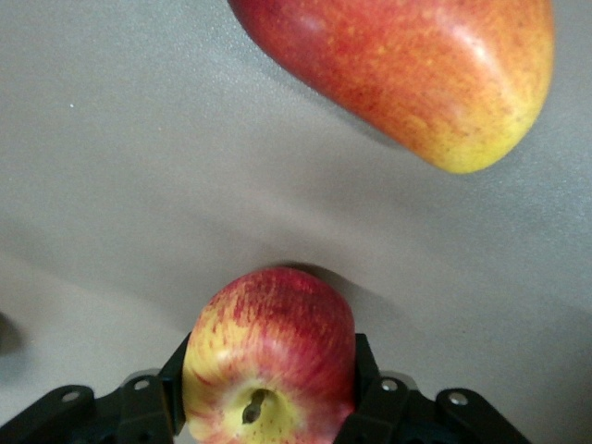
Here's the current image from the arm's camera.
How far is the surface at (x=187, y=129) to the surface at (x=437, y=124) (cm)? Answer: 10.5 cm.
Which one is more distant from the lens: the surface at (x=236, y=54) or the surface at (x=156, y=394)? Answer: The surface at (x=236, y=54).
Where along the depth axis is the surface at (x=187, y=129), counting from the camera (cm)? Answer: 15.6 cm.
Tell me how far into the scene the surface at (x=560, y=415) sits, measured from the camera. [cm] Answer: 17.5 cm.
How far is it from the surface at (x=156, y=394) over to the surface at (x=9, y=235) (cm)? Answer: 14.3 cm.
